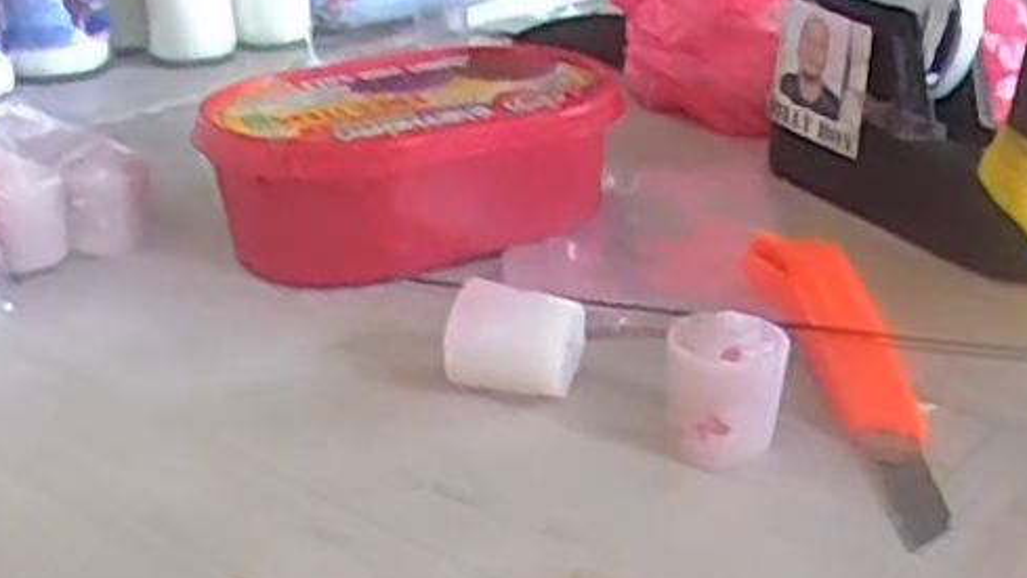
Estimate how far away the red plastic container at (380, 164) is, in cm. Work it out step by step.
Endpoints: (216, 186), (622, 112)
True size ≈ 18.9 cm
Size in pixels = √((622 - 216)² + (186 - 112)²) = 413 px
Focal length ≈ 1280 px
Depth = focal length × true size / size in pixels = 1280 × 18.9 / 413 = 58.6 cm
